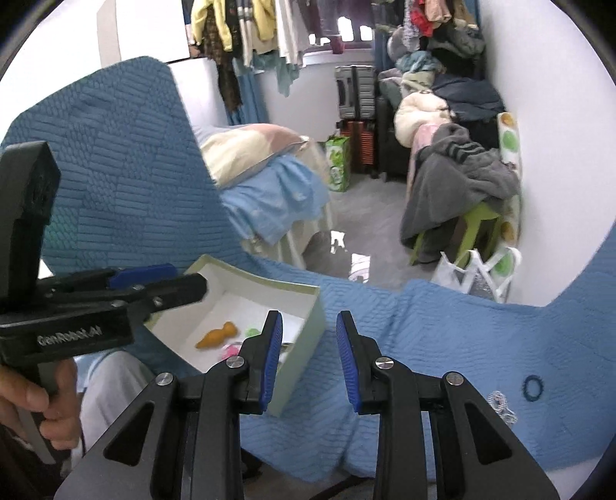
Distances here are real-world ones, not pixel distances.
Between point [158, 168] and point [272, 86], the distance is 225.8 centimeters.
Out of point [388, 367] and point [184, 316], closest to the camera is point [388, 367].
The distance between the camera and point [394, 80] comes out to 111.9 centimeters.
Point [184, 316] lies at a distance from point [175, 86] of about 42.5 centimeters.
The range from the camera to point [158, 168] is 32.1 centimeters.
Looking through the camera, point [272, 86] is about 193.2 centimeters away.
Looking at point [382, 127] and point [175, 86], what sits nearer the lens is point [175, 86].
